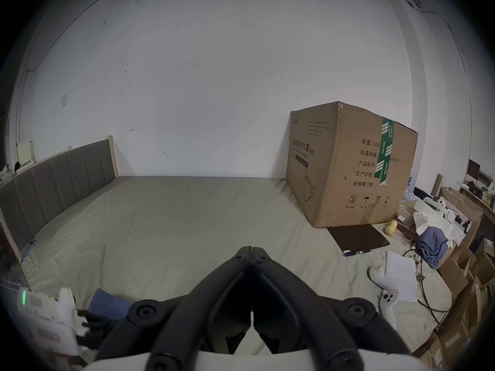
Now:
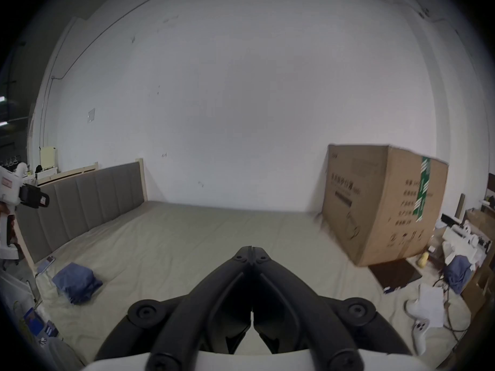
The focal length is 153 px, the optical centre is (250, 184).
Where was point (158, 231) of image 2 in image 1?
[125, 201]
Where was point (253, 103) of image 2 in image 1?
[215, 73]
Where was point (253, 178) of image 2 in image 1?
[215, 145]
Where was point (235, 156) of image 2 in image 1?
[197, 124]
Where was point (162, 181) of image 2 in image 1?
[131, 155]
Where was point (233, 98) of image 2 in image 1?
[196, 69]
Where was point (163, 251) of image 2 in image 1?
[127, 217]
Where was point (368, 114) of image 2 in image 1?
[335, 83]
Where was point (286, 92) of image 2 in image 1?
[248, 61]
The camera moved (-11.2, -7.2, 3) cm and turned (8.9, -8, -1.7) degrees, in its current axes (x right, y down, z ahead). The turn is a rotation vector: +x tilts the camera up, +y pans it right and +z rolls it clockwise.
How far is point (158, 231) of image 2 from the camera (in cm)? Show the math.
In image 1: (125, 201)
Lens distortion: too large to triangulate
Estimated depth ~ 73.6 cm
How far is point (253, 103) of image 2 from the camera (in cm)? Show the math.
In image 1: (215, 73)
Lens distortion: too large to triangulate
Estimated depth ~ 95.2 cm
